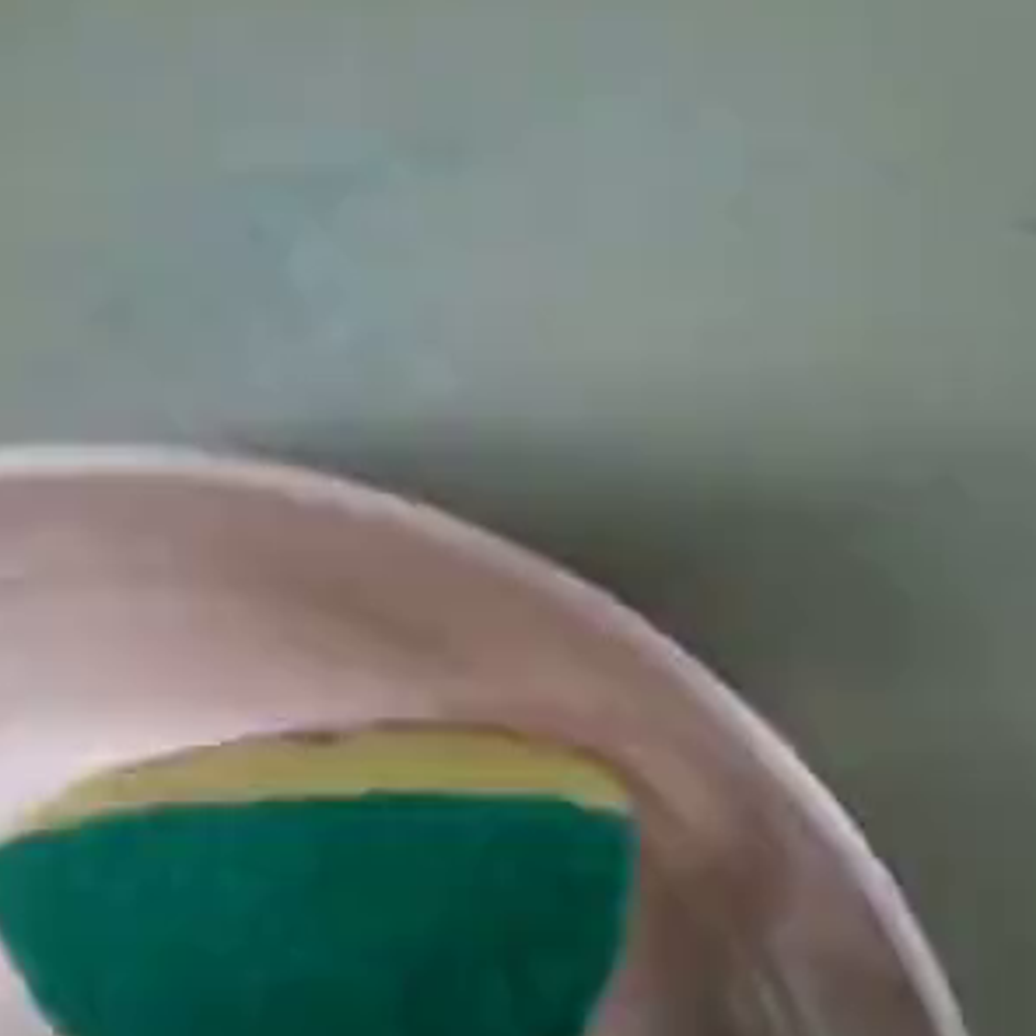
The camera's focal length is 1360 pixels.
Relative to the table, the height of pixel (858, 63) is 0 mm.
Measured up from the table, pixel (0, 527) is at 15 mm.
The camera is 160 mm above the table.
